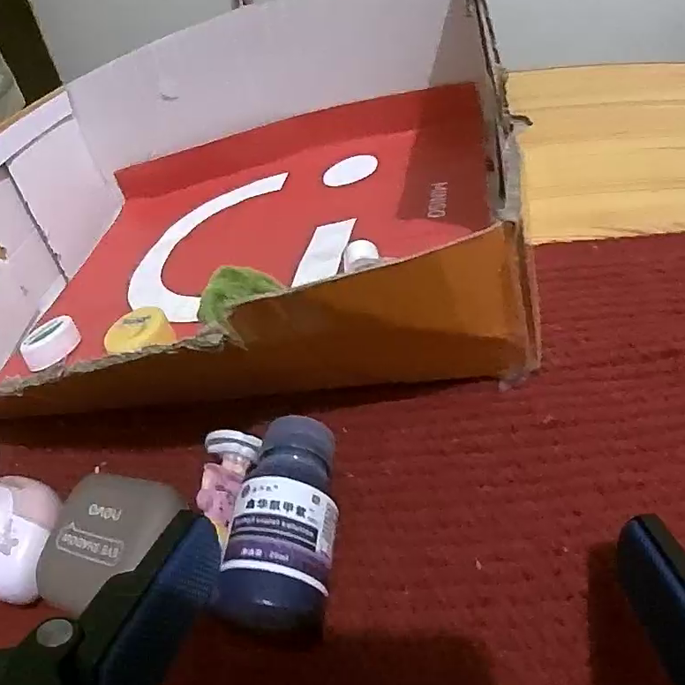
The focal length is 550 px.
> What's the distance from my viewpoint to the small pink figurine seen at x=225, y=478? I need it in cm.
around 14.4 centimetres
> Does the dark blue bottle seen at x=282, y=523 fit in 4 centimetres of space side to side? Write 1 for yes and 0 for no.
1
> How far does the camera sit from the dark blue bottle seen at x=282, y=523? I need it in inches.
around 4.7 inches
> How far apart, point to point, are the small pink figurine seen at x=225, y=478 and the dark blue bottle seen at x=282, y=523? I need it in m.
around 0.034 metres
